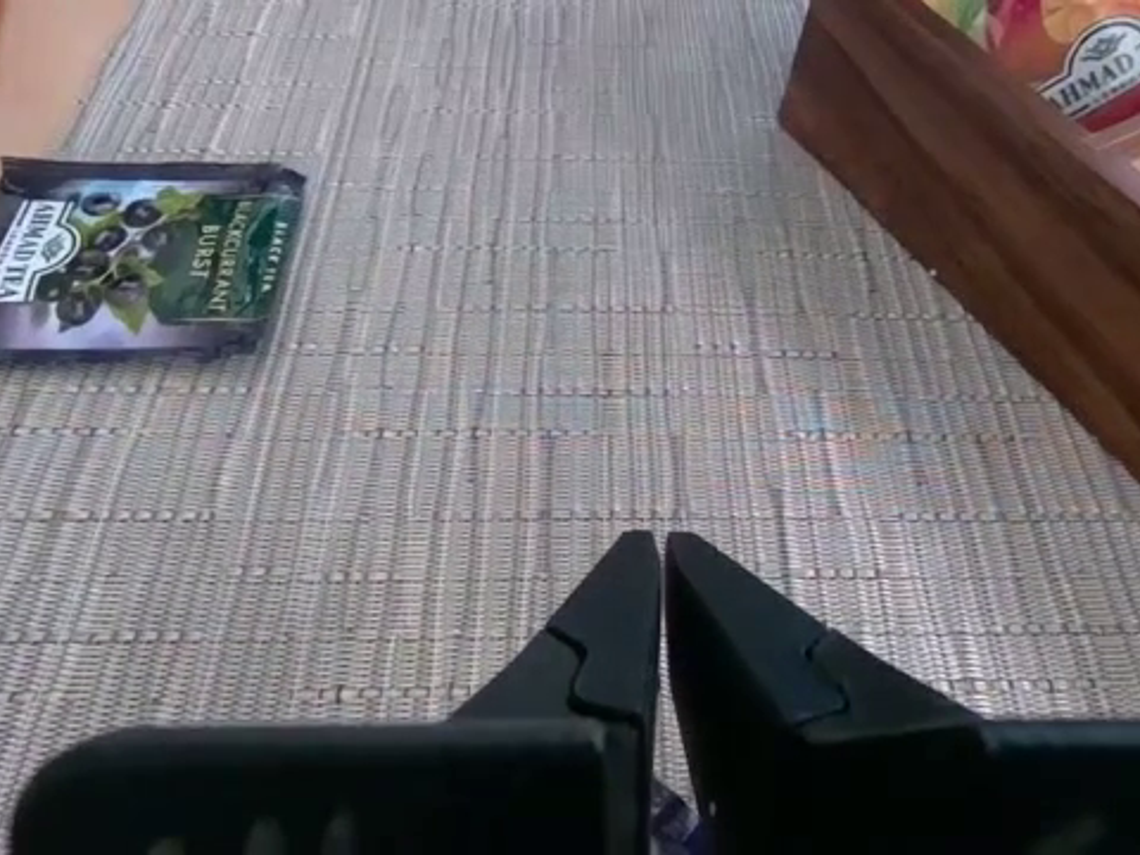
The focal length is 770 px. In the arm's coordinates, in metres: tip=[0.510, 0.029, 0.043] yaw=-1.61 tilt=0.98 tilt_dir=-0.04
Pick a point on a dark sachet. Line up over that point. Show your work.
Dark sachet: at (124, 257)
Going straight down, the gripper lands at: (651, 663)
Offset right in the picture ≈ -0.127 m
Offset up in the picture ≈ 0.094 m
Picture right, in the arm's axes = (cos(yaw), sin(yaw)) = (cos(-1.61), sin(-1.61)) = (-0.039, -0.999)
Picture up, in the arm's axes = (-sin(yaw), cos(yaw)) = (0.999, -0.039)
Move = offset right × picture right + offset up × picture up = -0.127 × (-0.039, -0.999) + 0.094 × (0.999, -0.039) = (0.099, 0.123) m
Goal = tip + move = (0.510, 0.029) + (0.099, 0.123) = (0.609, 0.152) m
Length of the move = √(0.099² + 0.123²) = 0.158 m
Lined up before the move (within 0.02 m)? 0.158 ≥ 0.02, so no
